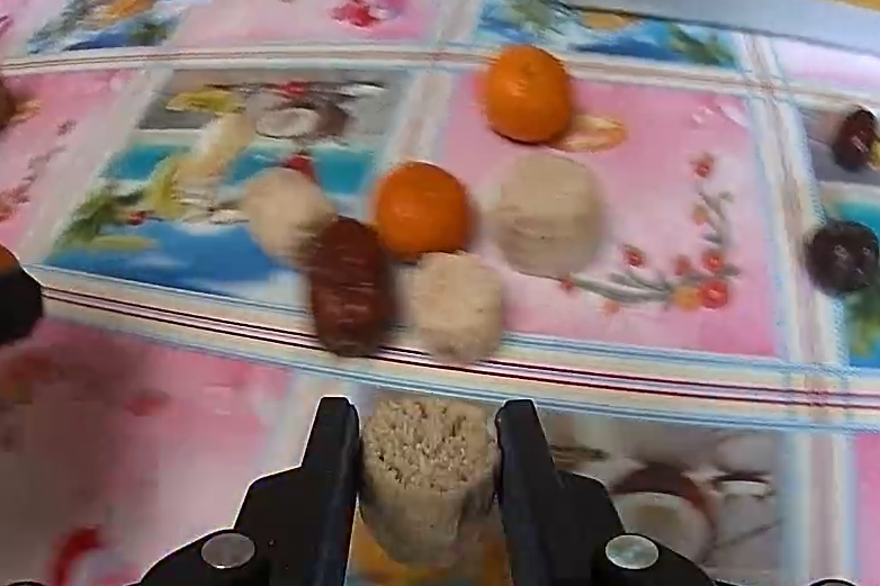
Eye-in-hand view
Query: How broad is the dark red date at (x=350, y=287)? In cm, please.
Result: Approx. 2.7cm
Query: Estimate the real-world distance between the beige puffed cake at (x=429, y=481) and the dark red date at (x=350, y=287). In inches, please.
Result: Approx. 3.7in
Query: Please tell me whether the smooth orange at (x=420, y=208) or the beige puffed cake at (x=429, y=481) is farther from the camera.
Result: The smooth orange
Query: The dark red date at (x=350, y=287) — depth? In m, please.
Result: Approx. 0.194m
